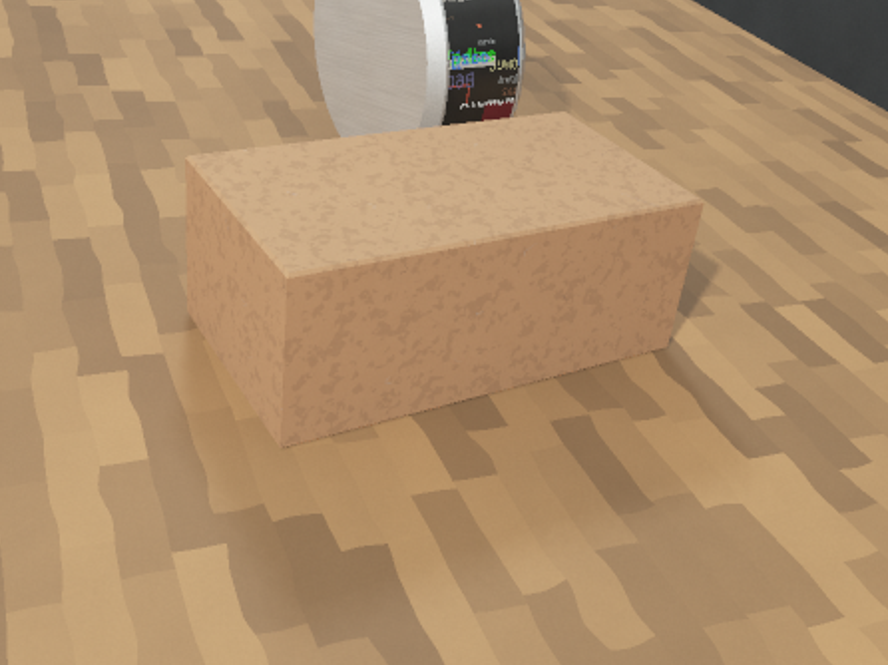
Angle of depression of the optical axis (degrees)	32 deg
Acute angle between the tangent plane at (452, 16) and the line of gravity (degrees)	29 deg
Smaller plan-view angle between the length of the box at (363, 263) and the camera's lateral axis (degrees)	30 deg
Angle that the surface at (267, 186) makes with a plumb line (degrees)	90 deg
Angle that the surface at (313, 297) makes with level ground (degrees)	90 deg
